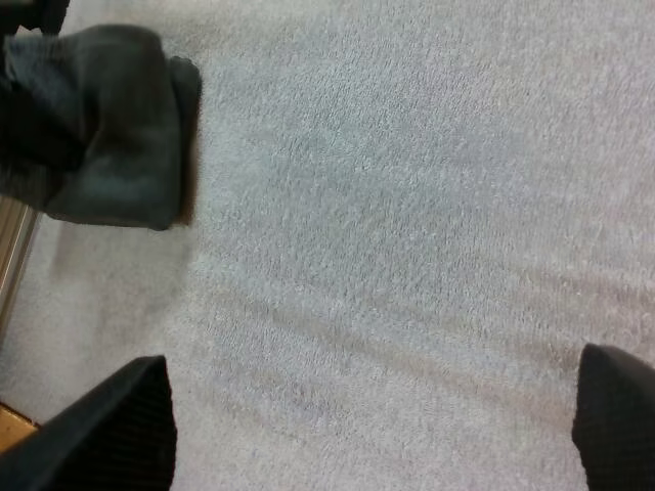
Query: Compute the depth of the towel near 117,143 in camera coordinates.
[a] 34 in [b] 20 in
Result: [b] 20 in
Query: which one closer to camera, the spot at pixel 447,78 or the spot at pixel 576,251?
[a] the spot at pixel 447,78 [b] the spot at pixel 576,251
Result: [b] the spot at pixel 576,251
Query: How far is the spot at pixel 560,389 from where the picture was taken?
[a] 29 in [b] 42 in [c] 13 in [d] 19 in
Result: [c] 13 in
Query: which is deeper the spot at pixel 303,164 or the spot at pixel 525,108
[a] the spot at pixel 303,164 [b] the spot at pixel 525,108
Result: [a] the spot at pixel 303,164
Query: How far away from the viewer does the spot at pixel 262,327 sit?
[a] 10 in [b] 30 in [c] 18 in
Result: [c] 18 in
